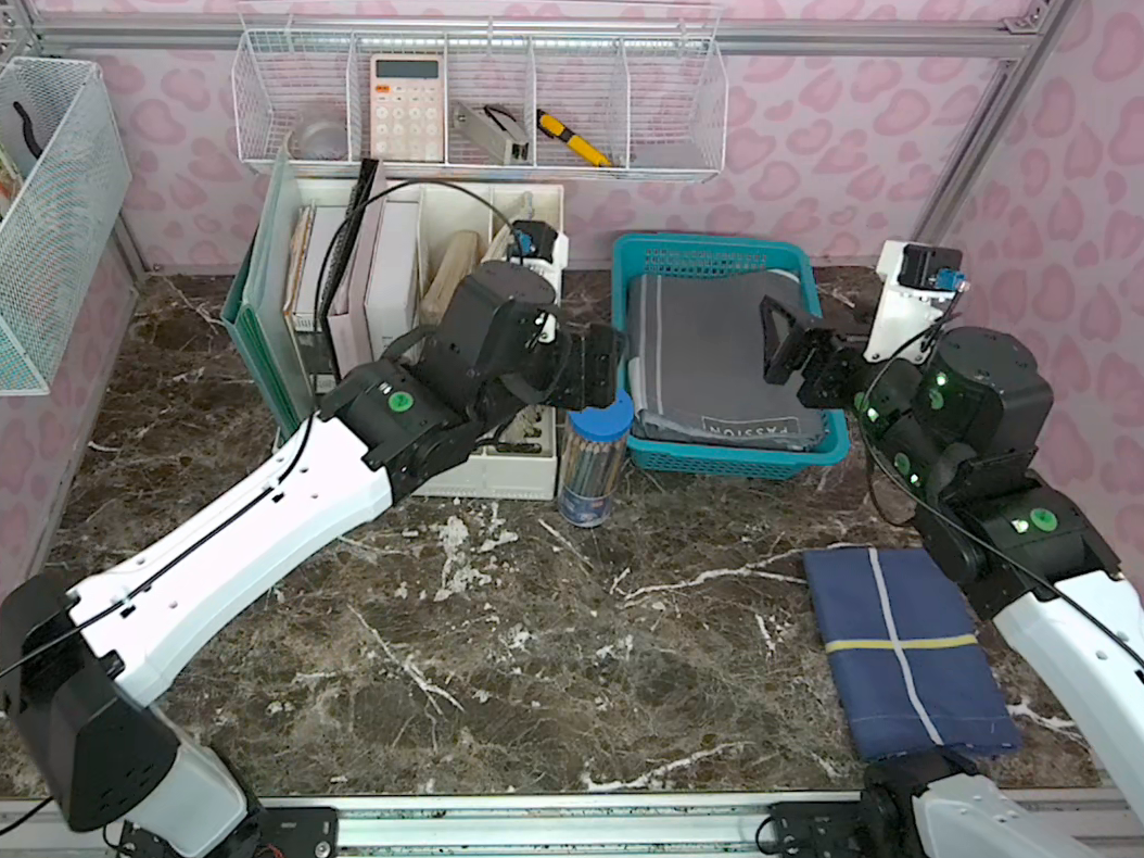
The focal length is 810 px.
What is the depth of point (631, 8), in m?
0.967
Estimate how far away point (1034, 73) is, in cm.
98.9
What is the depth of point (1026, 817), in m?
0.583
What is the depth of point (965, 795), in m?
0.624
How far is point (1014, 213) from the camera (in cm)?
106.0
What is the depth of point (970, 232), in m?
1.151
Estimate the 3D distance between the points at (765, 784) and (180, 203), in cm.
103.4
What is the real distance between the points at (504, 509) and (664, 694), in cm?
26.7
